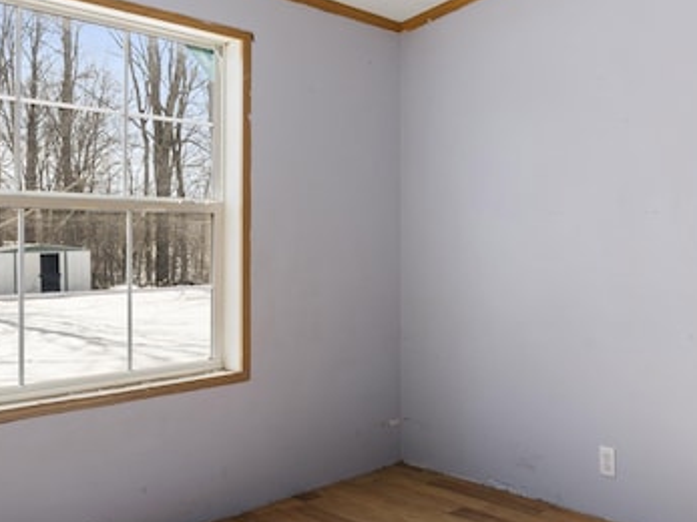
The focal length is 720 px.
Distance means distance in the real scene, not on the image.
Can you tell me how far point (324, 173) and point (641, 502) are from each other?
2157 mm

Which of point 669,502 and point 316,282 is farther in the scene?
point 316,282

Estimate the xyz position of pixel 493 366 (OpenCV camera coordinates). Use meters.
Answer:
(0.74, 0.54, 3.63)

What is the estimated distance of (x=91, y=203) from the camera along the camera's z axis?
3.05 metres

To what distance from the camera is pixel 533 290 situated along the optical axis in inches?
135

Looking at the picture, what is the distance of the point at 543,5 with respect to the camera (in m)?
3.37

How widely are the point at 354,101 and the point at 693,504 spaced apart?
253 centimetres

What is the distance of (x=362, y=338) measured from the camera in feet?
12.9

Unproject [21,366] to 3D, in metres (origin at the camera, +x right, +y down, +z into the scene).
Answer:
(-1.22, 0.40, 2.91)

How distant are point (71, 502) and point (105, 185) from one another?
125cm

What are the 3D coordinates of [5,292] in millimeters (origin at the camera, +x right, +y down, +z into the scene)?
(-1263, 114, 2874)

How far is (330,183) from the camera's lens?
12.3ft

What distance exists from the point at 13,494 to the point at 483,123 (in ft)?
8.51

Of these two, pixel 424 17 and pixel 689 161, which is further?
pixel 424 17

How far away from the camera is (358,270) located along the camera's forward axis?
3899 mm

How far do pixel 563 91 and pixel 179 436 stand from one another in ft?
7.61

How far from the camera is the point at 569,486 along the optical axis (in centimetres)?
330

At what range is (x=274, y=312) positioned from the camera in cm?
354

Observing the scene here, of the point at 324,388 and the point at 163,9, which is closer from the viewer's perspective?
the point at 163,9

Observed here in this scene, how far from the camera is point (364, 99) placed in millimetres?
3907

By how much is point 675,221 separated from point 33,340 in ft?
8.54
